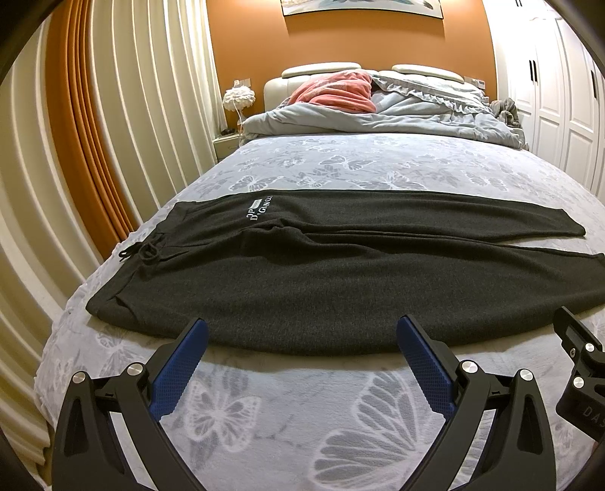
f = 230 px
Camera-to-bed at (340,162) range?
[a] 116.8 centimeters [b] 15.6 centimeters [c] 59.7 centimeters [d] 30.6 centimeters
c

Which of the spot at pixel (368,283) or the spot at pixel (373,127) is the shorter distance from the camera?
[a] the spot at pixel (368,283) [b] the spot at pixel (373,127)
a

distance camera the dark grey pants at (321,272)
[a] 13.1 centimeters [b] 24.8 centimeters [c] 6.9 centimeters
b

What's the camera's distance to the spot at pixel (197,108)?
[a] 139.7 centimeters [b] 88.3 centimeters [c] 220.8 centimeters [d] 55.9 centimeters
a

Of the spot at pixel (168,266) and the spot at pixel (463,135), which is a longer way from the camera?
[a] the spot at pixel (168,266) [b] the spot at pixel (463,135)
b

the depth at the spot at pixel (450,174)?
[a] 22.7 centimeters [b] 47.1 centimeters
b

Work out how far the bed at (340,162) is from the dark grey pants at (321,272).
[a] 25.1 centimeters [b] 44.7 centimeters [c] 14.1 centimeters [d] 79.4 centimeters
b

